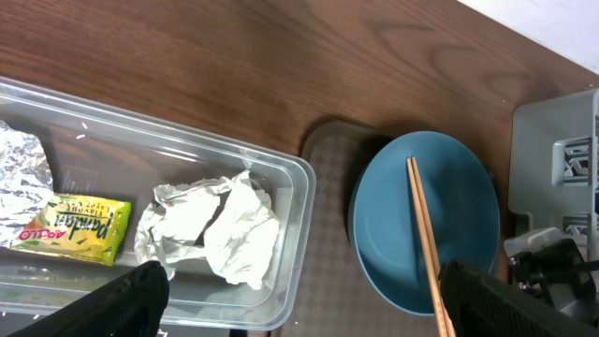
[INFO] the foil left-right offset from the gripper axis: Left: 22.8 centimetres
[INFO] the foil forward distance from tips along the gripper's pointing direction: 15.0 centimetres
